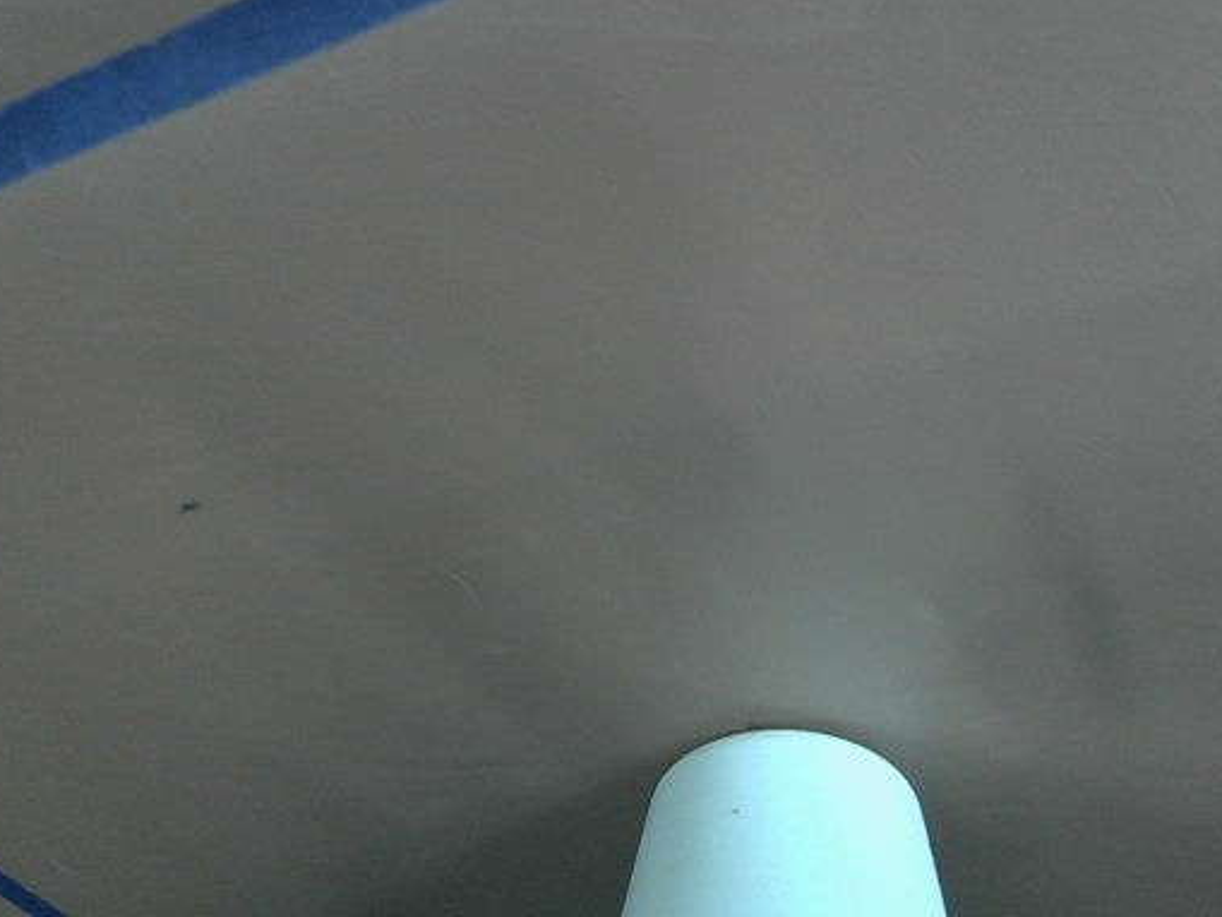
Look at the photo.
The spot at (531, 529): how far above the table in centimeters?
Its height is 0.0 cm.
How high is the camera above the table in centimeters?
It's 13.8 cm up.
